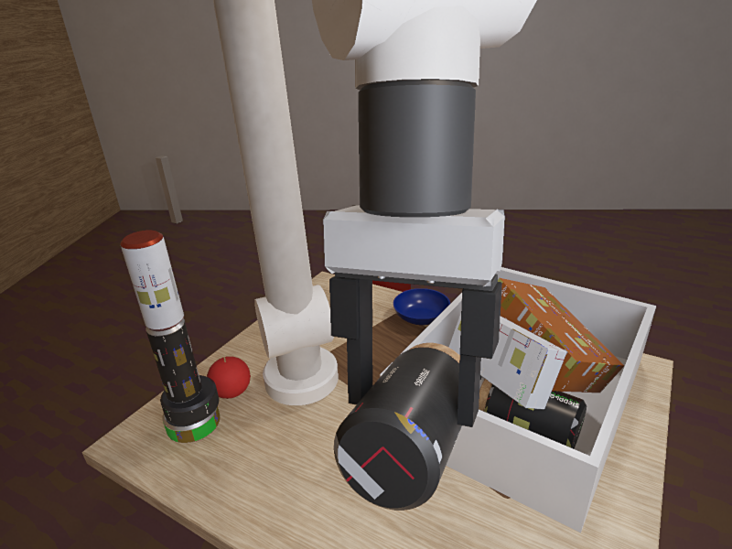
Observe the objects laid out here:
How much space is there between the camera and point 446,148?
0.950ft

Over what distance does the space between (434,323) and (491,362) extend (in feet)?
0.448

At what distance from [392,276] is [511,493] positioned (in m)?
0.483

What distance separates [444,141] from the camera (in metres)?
0.288

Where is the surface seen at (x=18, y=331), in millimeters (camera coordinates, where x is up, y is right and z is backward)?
(-271, -1646, -2352)

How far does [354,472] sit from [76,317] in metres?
2.556

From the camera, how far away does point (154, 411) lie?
84.7cm

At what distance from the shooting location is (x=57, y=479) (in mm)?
1591

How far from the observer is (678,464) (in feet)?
5.053

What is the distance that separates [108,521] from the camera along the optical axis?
145.4cm

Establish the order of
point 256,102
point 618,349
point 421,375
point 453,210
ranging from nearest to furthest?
point 453,210 < point 421,375 < point 256,102 < point 618,349

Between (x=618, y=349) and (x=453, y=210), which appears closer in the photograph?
(x=453, y=210)

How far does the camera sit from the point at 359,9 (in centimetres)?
25.7

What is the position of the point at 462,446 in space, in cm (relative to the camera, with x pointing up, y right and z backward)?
(-23.8, 13.3, -68.5)

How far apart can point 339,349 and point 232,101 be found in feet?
1.654

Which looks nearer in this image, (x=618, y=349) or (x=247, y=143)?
(x=247, y=143)

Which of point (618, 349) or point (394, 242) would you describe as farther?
point (618, 349)

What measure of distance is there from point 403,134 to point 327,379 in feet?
2.047

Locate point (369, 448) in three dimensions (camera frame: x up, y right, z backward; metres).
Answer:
(-0.109, 0.002, -0.311)

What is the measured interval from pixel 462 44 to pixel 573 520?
0.593m

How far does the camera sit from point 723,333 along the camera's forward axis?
2.105 meters

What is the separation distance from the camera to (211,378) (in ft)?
2.738

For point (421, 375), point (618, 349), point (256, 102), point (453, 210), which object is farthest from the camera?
point (618, 349)
